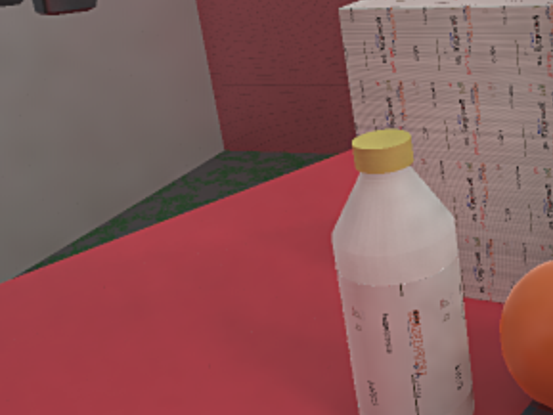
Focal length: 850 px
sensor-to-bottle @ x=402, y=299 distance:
42.2 cm.
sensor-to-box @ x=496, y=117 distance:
51.1 cm.
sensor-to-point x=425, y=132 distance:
54.8 cm.
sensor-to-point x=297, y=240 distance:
72.5 cm.
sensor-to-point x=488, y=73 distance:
50.2 cm.
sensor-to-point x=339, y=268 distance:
44.0 cm.
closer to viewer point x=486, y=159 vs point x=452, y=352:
Point x=452, y=352.
